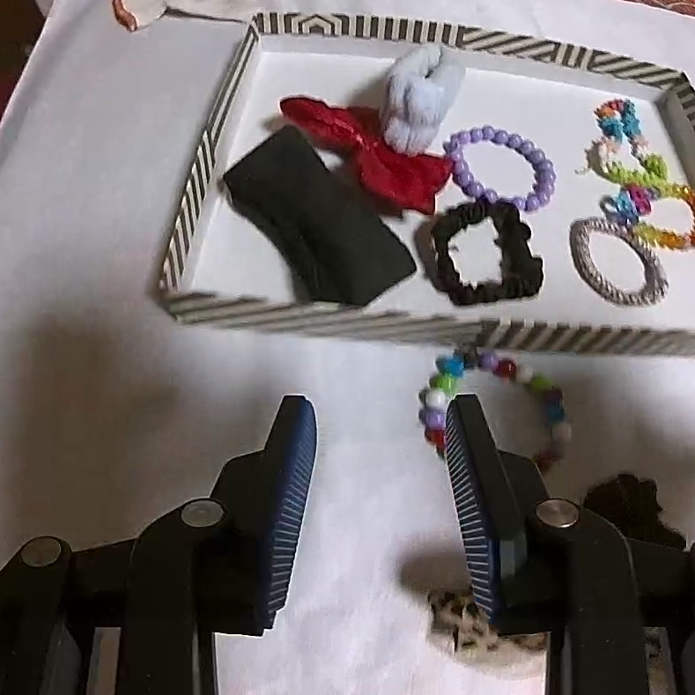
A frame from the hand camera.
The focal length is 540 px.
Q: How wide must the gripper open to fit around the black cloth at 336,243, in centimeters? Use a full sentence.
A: The black cloth at 336,243 is approximately 4.9 centimeters in width.
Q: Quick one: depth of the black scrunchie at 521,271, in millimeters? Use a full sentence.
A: Measured from the camera, the black scrunchie at 521,271 is 275 millimeters away.
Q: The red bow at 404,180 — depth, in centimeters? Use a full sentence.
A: From where the picture was taken, the red bow at 404,180 is about 28.0 centimeters away.
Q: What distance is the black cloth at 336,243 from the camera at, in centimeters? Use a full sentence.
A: The camera sees the black cloth at 336,243 at a depth of 25.2 centimeters.
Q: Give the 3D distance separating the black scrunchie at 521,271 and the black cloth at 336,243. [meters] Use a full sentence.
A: The vector from the black scrunchie at 521,271 to the black cloth at 336,243 has a length of 0.098 meters.
